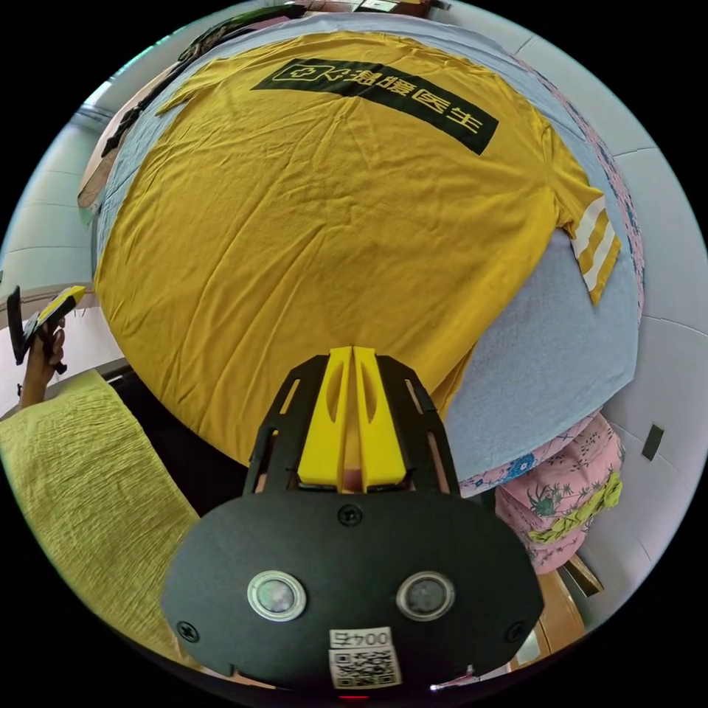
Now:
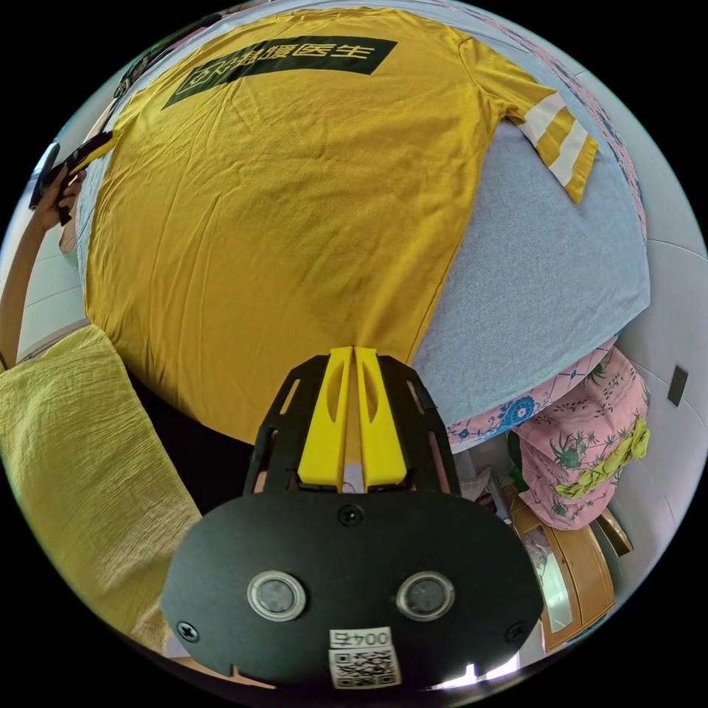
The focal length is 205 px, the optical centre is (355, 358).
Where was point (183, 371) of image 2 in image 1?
[221, 396]
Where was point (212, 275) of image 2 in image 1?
[294, 309]
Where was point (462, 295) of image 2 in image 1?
[506, 375]
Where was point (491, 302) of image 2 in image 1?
[523, 382]
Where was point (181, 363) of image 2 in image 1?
[220, 388]
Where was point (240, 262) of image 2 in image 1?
[333, 307]
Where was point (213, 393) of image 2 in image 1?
[255, 427]
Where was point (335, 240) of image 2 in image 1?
[431, 315]
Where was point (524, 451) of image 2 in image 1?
[499, 499]
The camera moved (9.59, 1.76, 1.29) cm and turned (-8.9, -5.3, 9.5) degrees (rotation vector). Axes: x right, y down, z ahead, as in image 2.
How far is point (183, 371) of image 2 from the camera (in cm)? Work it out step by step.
Match in image 1: (221, 396)
Lens distortion: too large to triangulate
Depth ≈ 21.2 cm
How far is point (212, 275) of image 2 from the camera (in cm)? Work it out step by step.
Match in image 1: (294, 309)
Lens distortion: too large to triangulate
Depth ≈ 16.9 cm
